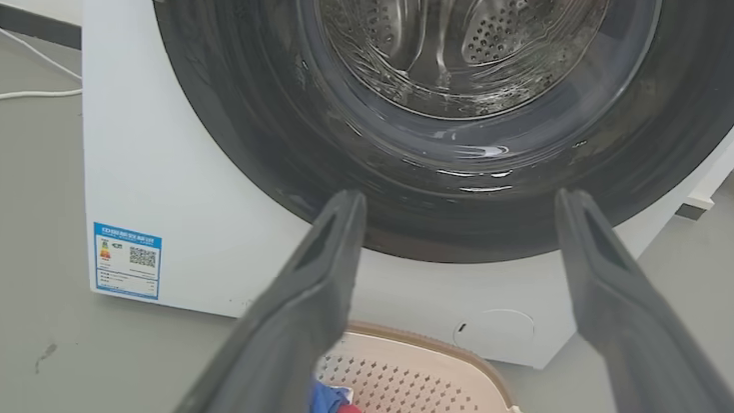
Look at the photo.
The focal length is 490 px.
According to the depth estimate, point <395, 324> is 65.3 cm from the camera.
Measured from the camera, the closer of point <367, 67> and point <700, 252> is point <367, 67>.
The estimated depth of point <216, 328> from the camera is 67.2 cm.
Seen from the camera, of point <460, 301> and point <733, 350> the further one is point <733, 350>.
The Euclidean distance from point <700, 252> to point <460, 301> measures 89.5 cm.
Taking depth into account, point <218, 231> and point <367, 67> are 24.1 cm apart.
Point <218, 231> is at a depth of 57.0 cm.
